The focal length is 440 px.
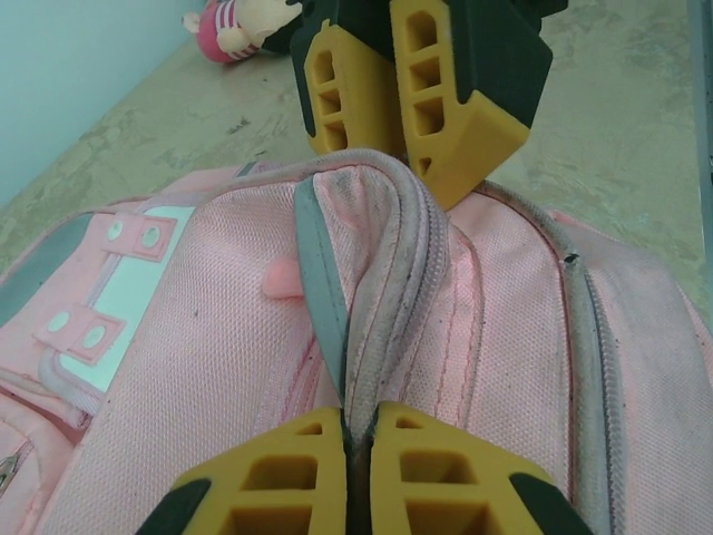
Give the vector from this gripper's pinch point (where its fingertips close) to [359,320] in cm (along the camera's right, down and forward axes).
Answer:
(0.0, -2.3, 0.5)

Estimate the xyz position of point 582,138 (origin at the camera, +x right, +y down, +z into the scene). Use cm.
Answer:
(18.6, -10.4, 35.0)

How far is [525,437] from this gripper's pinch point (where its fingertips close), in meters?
0.040

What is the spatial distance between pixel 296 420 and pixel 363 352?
0.064 ft

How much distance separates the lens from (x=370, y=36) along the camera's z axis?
0.437ft

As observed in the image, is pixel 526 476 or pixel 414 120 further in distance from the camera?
pixel 414 120

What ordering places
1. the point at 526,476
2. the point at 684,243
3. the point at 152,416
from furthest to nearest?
the point at 684,243, the point at 152,416, the point at 526,476

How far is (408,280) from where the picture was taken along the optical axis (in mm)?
101

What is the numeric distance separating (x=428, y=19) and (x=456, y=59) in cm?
1.4

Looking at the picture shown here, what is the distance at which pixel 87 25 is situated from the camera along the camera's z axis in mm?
619

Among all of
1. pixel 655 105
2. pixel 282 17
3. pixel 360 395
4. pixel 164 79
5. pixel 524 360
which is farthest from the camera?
pixel 164 79

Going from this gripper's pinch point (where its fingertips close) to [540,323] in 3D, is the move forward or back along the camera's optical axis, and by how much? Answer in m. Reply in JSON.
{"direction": "forward", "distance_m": 0.024}

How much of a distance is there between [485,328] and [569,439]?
0.033 metres

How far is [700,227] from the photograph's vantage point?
274mm

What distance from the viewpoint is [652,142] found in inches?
12.96

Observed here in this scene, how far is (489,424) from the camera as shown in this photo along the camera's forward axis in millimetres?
104

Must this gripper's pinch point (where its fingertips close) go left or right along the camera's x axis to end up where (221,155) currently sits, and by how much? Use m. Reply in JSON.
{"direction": "left", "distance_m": 0.146}

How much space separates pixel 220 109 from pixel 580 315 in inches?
20.90

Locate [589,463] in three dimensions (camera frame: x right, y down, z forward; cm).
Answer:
(5.5, 4.6, 10.1)

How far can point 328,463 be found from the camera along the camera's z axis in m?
0.067

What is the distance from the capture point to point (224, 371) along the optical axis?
0.476 ft

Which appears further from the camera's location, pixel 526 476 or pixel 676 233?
pixel 676 233

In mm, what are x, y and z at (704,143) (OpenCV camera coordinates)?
(257, -91, 315)

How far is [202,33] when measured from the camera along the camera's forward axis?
0.584 m

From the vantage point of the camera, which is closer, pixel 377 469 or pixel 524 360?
pixel 377 469

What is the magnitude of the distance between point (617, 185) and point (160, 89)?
0.610 meters
